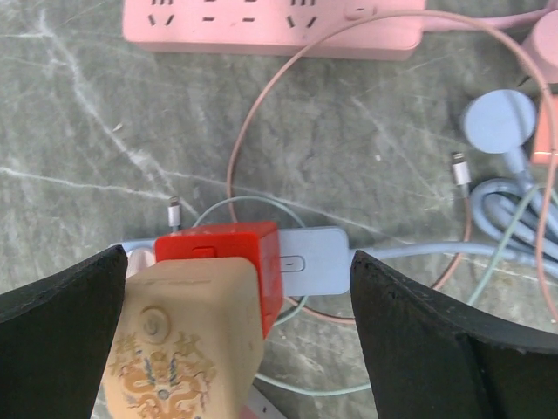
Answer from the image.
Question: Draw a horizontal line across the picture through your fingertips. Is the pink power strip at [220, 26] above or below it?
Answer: In the picture, the pink power strip at [220, 26] is above the fingertips.

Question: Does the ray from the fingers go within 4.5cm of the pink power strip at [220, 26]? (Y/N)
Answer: Y

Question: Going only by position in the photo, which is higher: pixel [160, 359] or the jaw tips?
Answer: In the photo, the jaw tips appear higher than pixel [160, 359].

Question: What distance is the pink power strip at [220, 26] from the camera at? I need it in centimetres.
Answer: 25.2cm from the camera.

